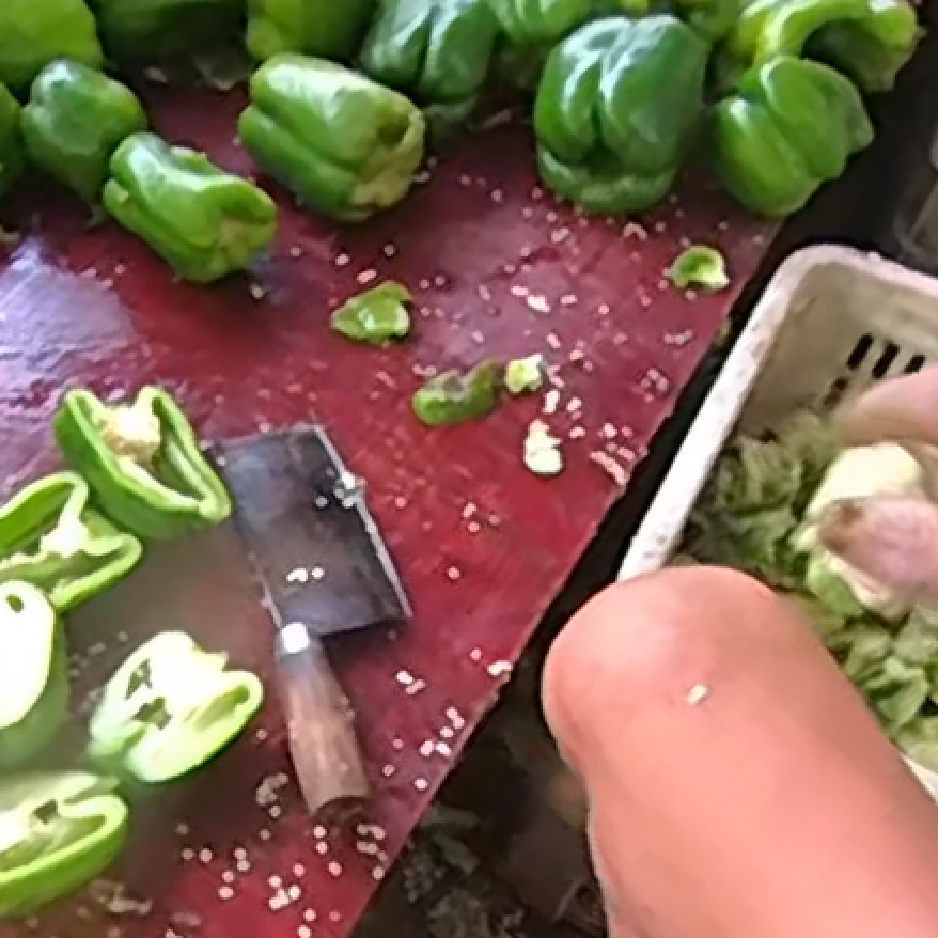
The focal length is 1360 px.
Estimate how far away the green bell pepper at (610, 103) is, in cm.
80.7
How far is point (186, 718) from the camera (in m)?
0.57
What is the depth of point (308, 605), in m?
0.62
